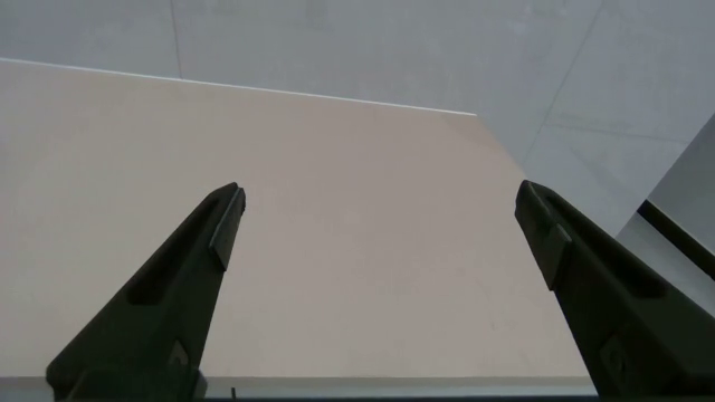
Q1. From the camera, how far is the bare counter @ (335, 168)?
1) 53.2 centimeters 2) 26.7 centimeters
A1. 1) 53.2 centimeters

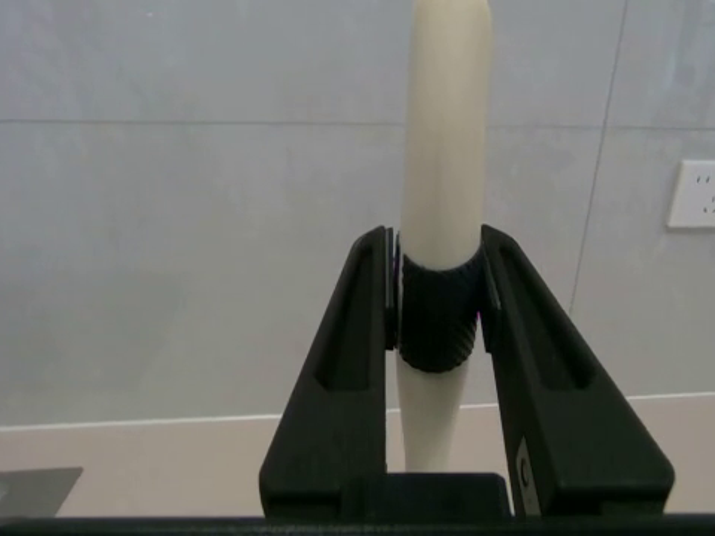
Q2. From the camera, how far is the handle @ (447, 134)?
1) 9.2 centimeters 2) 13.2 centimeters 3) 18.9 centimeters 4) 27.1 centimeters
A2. 1) 9.2 centimeters

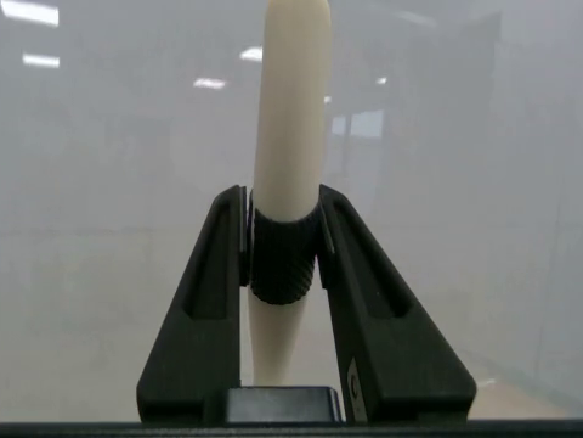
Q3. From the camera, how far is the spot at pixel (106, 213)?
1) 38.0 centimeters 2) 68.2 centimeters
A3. 1) 38.0 centimeters

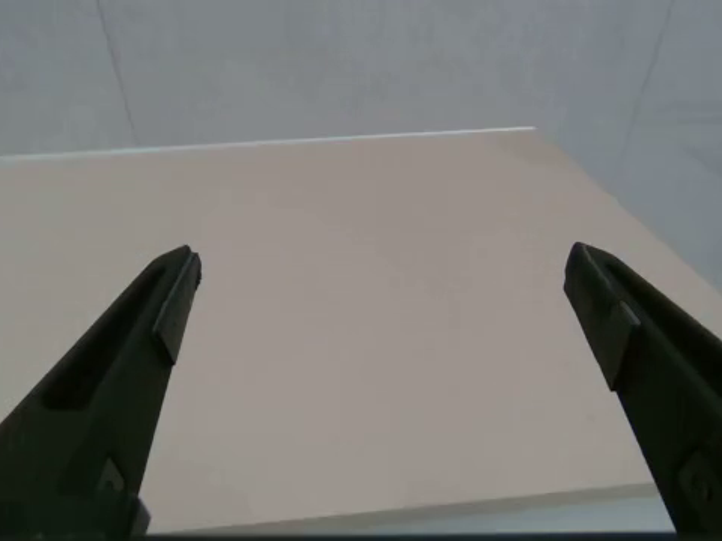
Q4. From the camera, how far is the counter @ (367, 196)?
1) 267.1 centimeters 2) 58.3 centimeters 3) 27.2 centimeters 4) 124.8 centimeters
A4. 2) 58.3 centimeters

